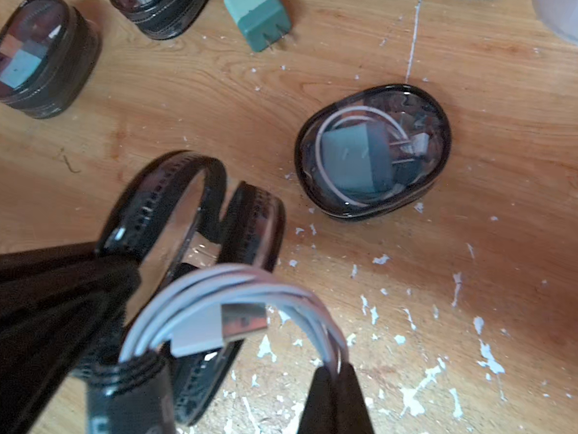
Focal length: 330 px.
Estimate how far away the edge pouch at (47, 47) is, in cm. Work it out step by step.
Real size ≈ 9.8 cm
Endpoints: (12, 108), (73, 6)
Size in the image = √((73 - 12)² + (108 - 6)²) = 119 px
Distance from the camera = focal length · real size / size in the image = 330 · 9.8 / 119 = 27.2 cm
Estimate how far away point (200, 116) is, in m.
0.283
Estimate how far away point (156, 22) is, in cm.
29.2
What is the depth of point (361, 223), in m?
0.244
